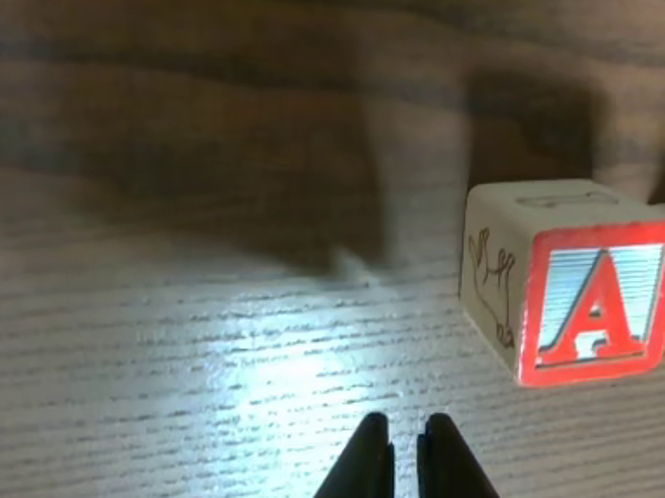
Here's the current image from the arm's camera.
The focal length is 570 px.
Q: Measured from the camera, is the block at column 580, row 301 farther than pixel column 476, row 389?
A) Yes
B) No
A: B
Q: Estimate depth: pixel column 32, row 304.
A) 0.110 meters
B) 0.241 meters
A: A
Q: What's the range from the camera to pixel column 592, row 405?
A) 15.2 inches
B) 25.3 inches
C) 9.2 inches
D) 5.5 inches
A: D
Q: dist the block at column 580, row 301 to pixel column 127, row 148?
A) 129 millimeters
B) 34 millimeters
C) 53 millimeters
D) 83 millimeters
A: D
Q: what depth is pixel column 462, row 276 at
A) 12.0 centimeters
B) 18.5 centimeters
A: A
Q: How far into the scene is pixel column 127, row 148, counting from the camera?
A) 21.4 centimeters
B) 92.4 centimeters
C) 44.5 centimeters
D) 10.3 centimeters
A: D
